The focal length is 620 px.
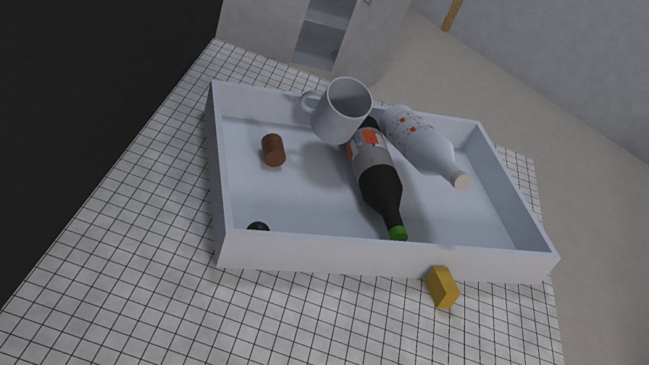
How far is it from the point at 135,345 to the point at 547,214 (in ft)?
7.730

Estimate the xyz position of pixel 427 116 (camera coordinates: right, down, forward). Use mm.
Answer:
(222, -141, 1326)

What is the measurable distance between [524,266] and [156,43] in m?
0.737

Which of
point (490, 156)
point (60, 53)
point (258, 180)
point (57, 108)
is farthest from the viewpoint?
point (490, 156)

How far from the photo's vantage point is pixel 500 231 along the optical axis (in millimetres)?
1221

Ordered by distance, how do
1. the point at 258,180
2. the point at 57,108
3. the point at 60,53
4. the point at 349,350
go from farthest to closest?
the point at 258,180 > the point at 349,350 > the point at 57,108 > the point at 60,53

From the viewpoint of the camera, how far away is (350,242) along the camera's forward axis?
3.147 feet

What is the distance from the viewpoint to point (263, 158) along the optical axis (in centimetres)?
116.2

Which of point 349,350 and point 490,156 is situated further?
point 490,156

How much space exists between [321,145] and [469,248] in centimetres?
37.7

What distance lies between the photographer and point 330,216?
3.611 ft

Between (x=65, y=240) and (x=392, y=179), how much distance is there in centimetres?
55.0

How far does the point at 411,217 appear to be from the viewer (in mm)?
1167

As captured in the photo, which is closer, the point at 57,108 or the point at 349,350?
the point at 57,108

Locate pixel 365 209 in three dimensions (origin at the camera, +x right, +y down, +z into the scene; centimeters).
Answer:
(7.6, 5.0, 114.3)

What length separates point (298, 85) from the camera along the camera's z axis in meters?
1.401

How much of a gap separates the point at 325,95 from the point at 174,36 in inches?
11.50

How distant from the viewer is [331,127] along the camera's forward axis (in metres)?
1.139

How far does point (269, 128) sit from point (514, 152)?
61.3 cm

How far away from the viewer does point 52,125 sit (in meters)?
0.733

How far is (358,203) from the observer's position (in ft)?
3.779

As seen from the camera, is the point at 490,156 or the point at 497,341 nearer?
the point at 497,341

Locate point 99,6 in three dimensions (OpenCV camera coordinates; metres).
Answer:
(-0.270, -0.212, 0.741)
